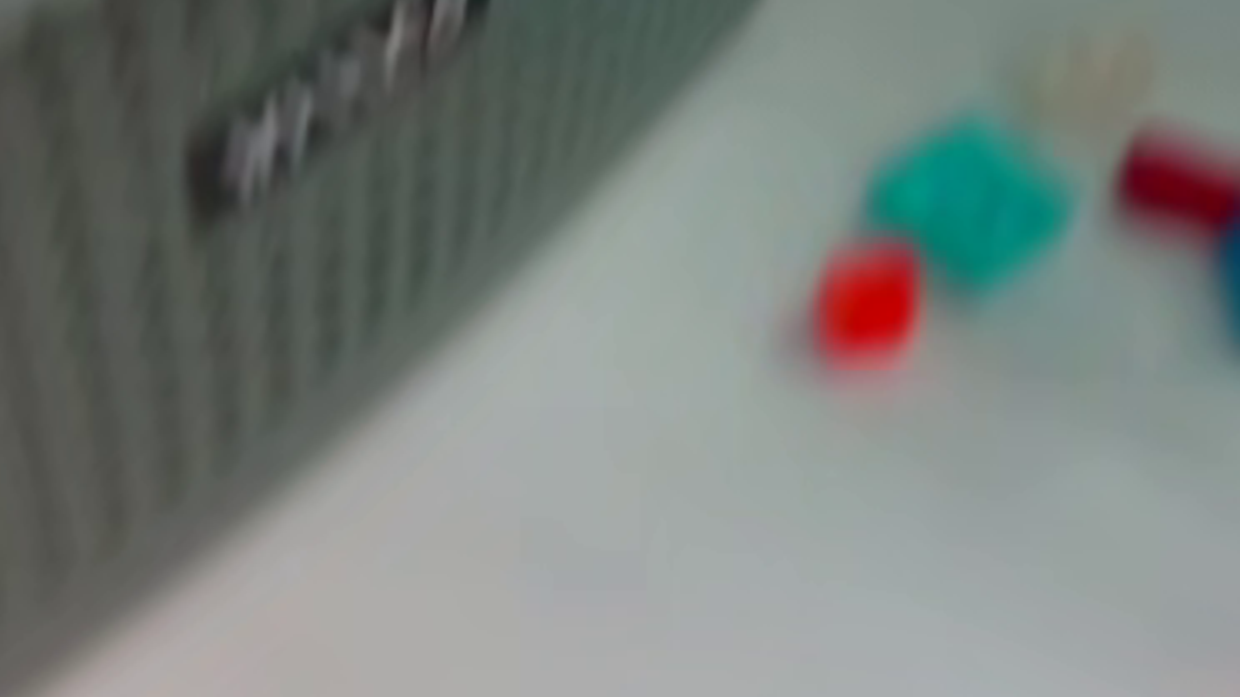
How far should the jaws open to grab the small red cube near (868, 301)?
Roughly 0.020 m.

